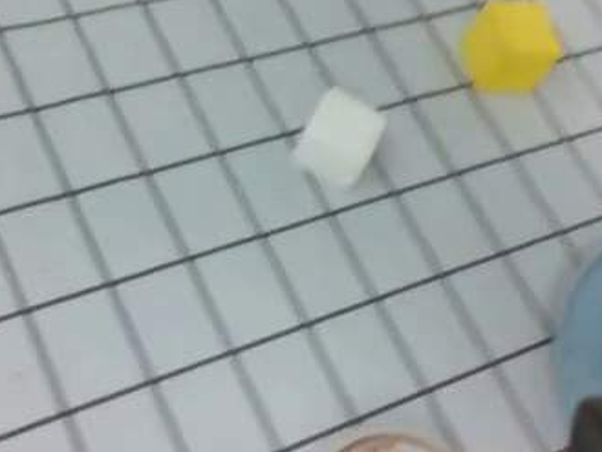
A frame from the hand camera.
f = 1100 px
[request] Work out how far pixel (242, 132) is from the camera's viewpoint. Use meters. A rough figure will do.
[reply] 0.56
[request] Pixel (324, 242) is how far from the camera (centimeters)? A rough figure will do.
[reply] 54
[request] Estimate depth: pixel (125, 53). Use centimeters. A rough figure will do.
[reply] 55
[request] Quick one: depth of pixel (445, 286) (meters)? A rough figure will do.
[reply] 0.56
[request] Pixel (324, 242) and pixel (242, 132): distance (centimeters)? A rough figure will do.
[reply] 7
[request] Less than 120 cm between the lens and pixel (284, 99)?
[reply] yes
